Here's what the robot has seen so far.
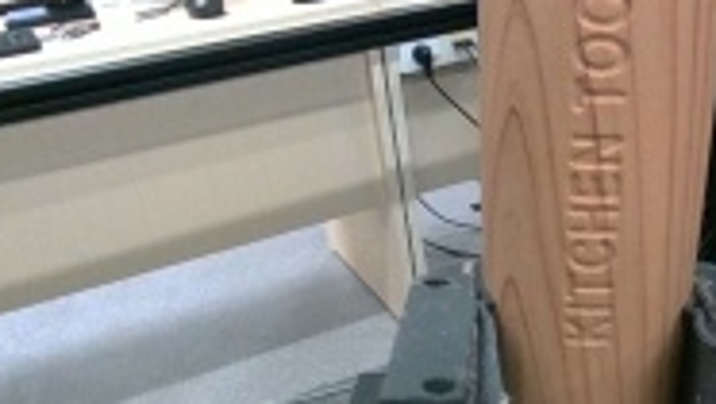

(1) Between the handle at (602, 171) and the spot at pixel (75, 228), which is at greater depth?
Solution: I think the spot at pixel (75, 228).
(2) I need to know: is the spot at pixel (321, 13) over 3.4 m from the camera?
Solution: No
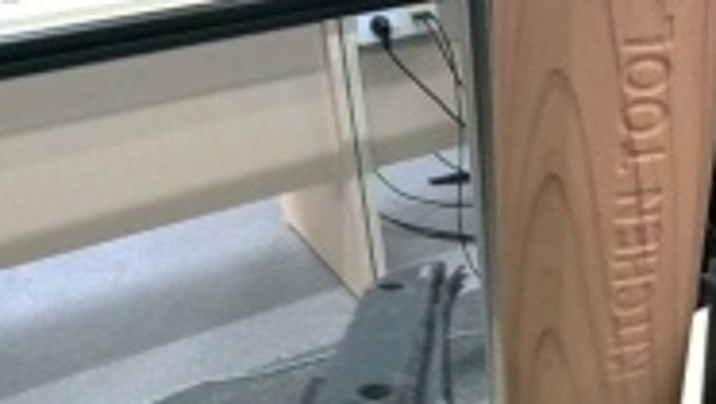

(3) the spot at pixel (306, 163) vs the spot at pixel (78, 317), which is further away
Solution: The spot at pixel (78, 317) is farther.
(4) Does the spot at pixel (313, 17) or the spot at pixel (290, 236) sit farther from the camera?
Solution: That would be the spot at pixel (290, 236).
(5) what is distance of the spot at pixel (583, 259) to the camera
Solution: Maybe 0.09 m.
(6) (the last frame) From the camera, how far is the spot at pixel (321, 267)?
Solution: Somewhere near 2.14 m.
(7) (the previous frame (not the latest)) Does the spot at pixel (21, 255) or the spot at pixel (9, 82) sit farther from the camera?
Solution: The spot at pixel (21, 255) is further away.
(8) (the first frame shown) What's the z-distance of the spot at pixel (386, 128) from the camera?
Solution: Its depth is about 1.71 m.
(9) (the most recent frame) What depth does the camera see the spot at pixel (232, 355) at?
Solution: Roughly 1.84 m.
